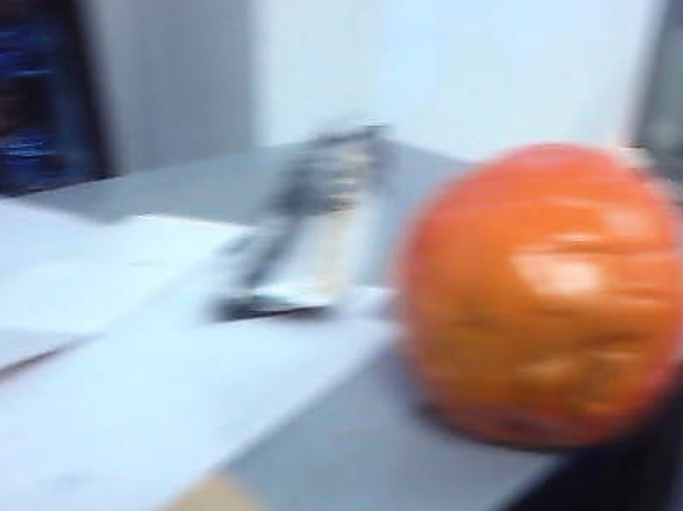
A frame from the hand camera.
depth difference (the point at (75, 258) farther than the point at (350, 449)) ... 10 centimetres
depth difference (the point at (45, 179) farther than the point at (505, 202)) ... 36 centimetres
Distance (the point at (45, 179), the point at (350, 449)) ... 40 centimetres
distance camera to the point at (641, 206) ... 17 centimetres
viewer distance to the point at (19, 462) ... 19 centimetres
sensor-to-point at (612, 369) distance ... 17 centimetres
